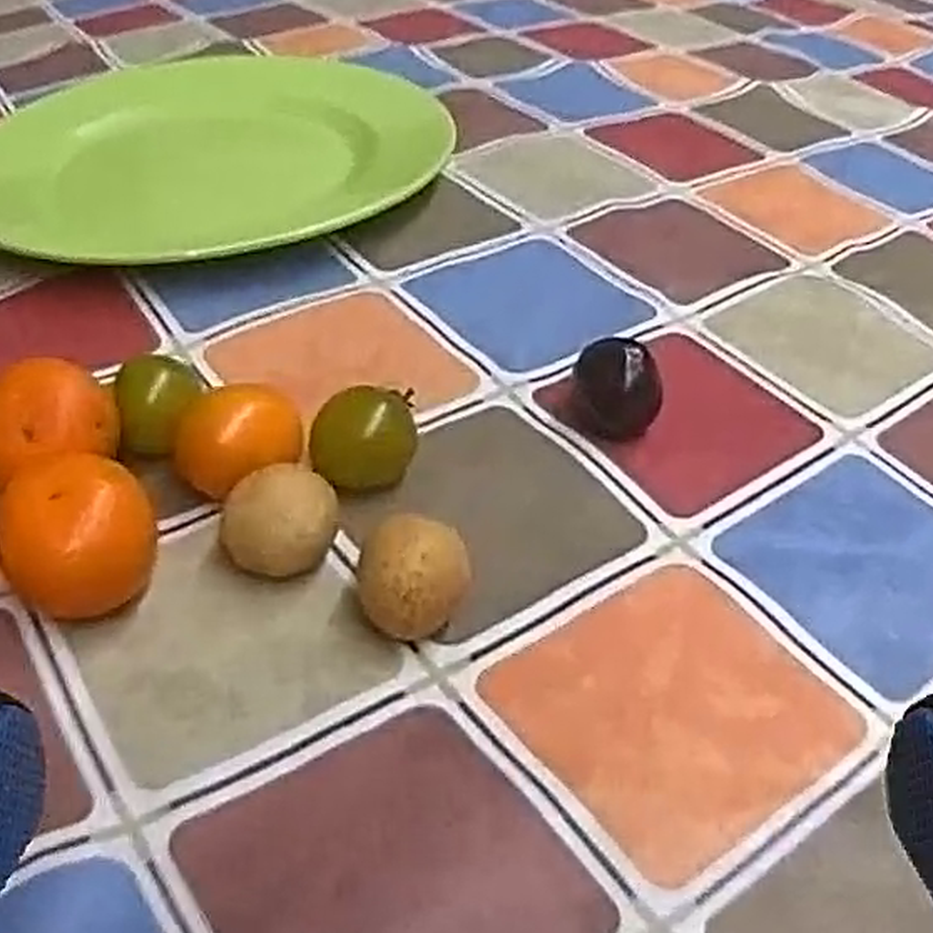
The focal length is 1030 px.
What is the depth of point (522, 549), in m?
0.258
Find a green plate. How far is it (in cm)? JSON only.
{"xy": [214, 156], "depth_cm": 44.1}
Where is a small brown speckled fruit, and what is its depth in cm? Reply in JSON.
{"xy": [410, 564], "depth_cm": 22.3}
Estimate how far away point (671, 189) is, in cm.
43.6
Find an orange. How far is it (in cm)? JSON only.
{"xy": [76, 519], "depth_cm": 21.6}
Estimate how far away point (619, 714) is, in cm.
21.6
